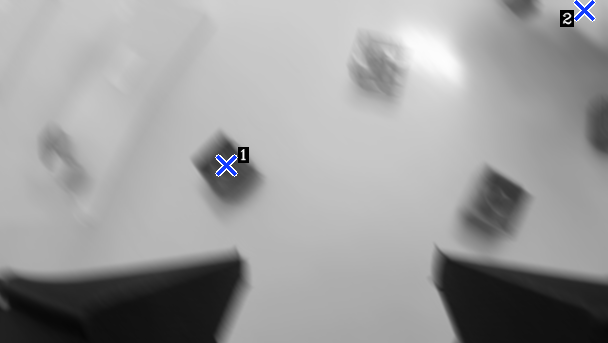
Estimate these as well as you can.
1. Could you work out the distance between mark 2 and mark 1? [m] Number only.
0.352
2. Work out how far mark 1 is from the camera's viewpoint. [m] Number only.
0.223
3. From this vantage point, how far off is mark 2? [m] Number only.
0.194
